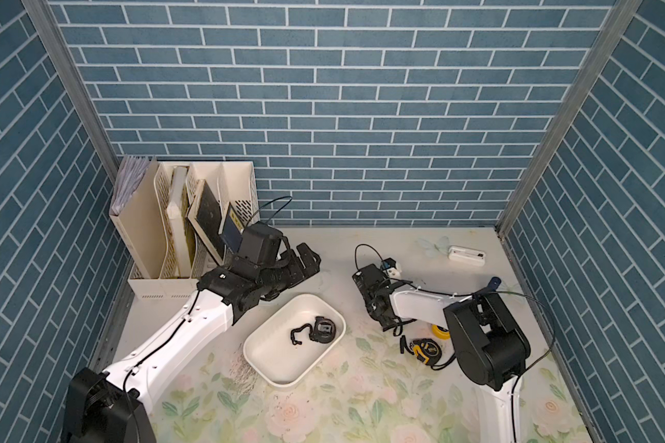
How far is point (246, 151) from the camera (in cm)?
105.6
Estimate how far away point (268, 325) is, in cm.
94.2
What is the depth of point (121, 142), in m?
1.028
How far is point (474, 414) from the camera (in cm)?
86.4
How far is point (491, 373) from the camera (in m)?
0.555
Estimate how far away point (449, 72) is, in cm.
89.3
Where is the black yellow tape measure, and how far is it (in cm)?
(426, 350), 92.4 cm
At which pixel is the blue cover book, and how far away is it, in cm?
(233, 228), 106.1 cm
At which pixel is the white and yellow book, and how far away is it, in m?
(179, 213), 0.899 m
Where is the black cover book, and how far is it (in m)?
(205, 219), 1.009 m
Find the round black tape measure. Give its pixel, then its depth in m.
(324, 330), 0.957 m
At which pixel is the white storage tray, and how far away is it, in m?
(289, 344), 0.964 m
